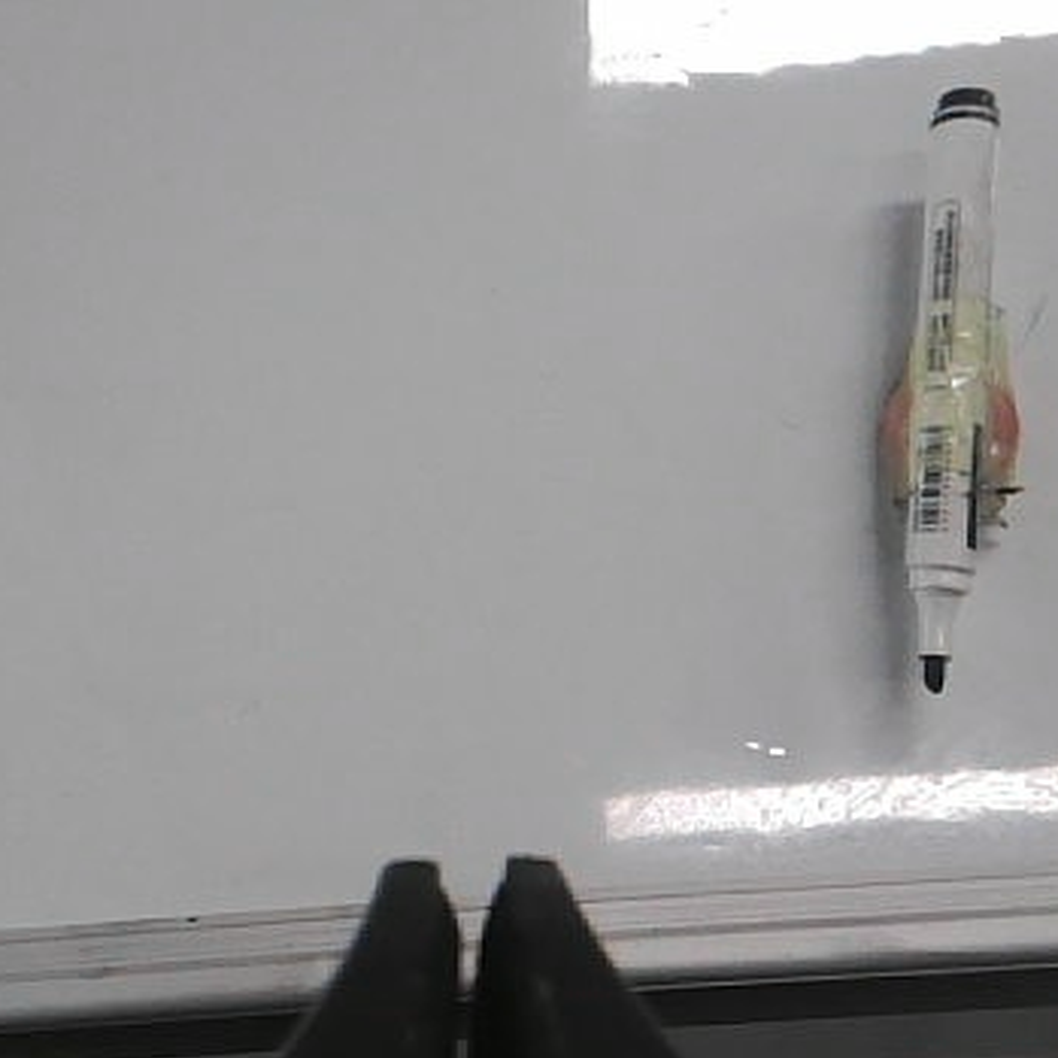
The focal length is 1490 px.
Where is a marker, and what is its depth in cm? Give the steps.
Position in the image: (947, 419)
Edges: (951, 92), (951, 629)
Apparent size = 629 - 92 = 537 px
True size ~ 12.5 cm
Distance from the camera = focal length * true size / apparent size = 1490 * 12.5 / 537 = 34.7 cm
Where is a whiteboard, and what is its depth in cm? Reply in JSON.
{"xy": [168, 419], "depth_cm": 35.4}
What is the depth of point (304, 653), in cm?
33.8
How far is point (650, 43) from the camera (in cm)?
37.8
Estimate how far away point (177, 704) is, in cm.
33.5
